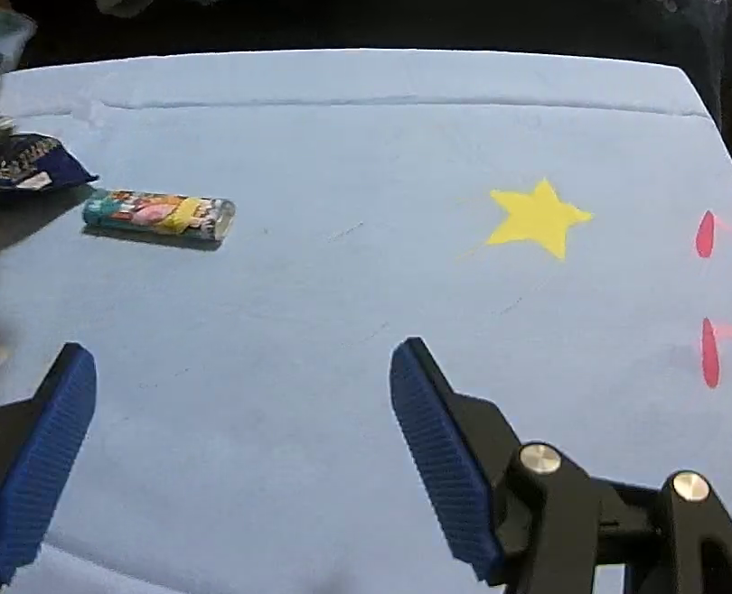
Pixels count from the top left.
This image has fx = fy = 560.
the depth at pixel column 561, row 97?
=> About 299 mm
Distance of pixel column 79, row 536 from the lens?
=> About 166 mm
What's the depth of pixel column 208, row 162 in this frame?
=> About 285 mm
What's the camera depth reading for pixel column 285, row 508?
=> About 175 mm
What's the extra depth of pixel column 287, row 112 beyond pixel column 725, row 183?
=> About 58 mm
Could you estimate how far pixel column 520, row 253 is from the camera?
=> About 234 mm
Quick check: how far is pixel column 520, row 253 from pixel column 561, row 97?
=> About 125 mm
